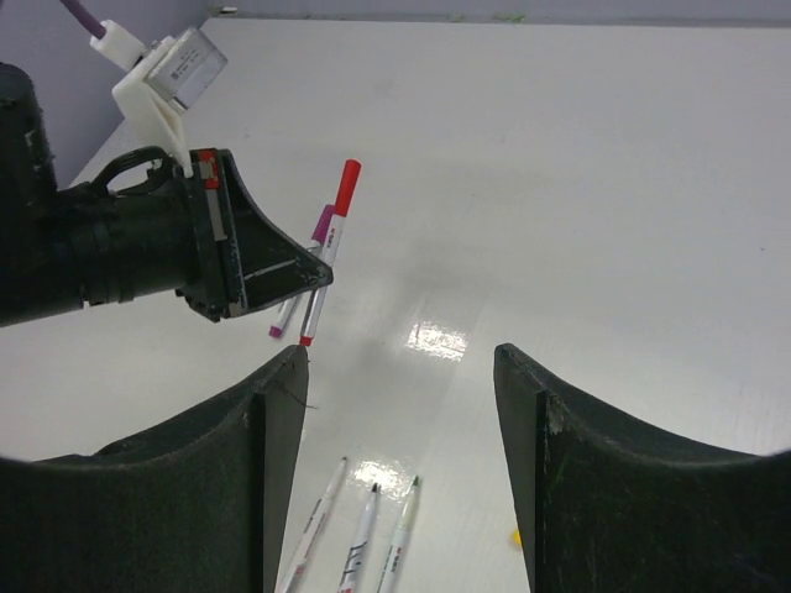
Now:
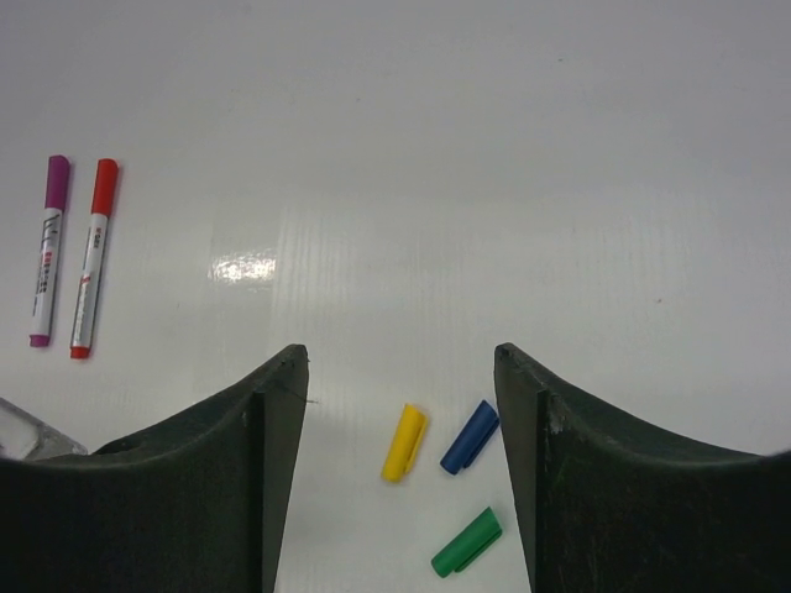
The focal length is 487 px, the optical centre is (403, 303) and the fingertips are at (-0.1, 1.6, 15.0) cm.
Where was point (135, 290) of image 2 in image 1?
[355, 315]
